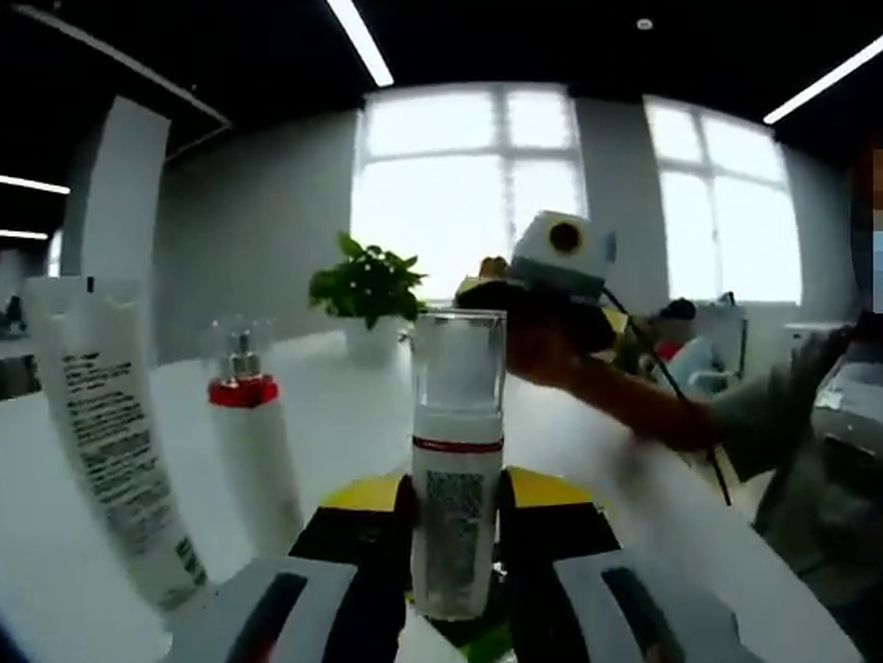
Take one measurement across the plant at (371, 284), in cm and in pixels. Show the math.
True span: about 31.9 cm
Endpoints: (324, 269), (422, 302)
Span in pixels = sqrt((422 - 324)^2 + (302 - 269)^2) = 103 px
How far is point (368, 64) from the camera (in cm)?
187.8
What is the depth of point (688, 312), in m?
1.87
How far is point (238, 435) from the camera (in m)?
0.16
